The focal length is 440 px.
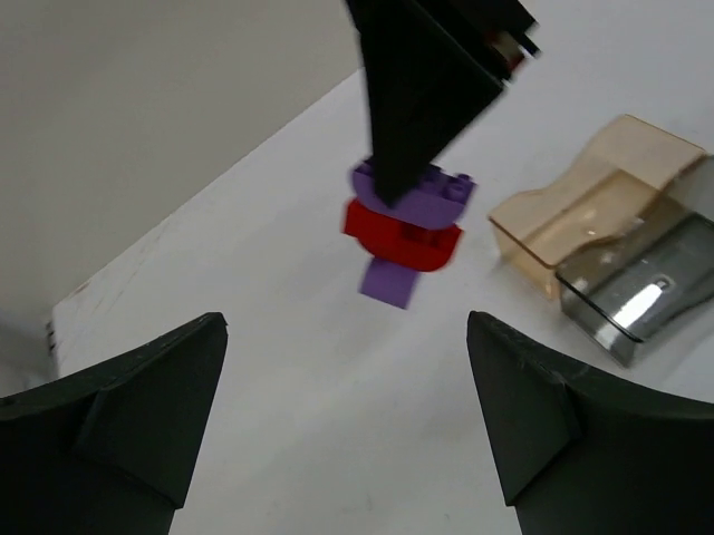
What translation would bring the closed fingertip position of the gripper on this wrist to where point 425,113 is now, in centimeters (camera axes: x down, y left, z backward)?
(-8.4, -3.4, -3.5)

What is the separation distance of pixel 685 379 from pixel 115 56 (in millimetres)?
670

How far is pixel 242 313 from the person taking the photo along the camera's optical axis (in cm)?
51.3

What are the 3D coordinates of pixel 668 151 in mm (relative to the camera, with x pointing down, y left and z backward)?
(-105, -263, -368)

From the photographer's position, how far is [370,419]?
39.2cm

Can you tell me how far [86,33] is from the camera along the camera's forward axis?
496mm

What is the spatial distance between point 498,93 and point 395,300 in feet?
0.408

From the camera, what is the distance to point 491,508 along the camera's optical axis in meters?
0.324

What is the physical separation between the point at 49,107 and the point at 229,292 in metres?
0.310

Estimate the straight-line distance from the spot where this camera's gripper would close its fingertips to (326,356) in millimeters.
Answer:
302

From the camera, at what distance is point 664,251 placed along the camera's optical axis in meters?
0.373

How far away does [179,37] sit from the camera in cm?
54.6

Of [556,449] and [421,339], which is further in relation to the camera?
[421,339]

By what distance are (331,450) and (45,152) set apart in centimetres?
51.2

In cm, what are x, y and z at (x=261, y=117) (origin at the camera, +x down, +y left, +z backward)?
(-24.0, 15.2, -66.9)

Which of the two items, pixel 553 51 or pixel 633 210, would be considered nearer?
pixel 633 210

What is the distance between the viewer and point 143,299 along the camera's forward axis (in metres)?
0.592

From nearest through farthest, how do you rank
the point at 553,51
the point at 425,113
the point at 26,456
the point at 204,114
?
the point at 26,456 → the point at 425,113 → the point at 553,51 → the point at 204,114

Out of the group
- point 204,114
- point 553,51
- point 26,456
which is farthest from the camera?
point 204,114

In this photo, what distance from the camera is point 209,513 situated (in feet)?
1.319

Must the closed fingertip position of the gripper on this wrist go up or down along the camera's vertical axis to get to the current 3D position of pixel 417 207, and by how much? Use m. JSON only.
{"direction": "up", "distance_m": 0.049}

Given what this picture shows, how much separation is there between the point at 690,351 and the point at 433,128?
11.42 inches

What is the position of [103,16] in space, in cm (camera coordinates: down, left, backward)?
(-29.5, 29.4, -49.4)

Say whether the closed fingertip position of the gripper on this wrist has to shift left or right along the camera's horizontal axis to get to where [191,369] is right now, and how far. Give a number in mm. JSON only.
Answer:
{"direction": "left", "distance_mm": 42}

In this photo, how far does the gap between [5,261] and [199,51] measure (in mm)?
397

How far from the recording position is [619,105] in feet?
1.543

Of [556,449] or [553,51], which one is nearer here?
[556,449]
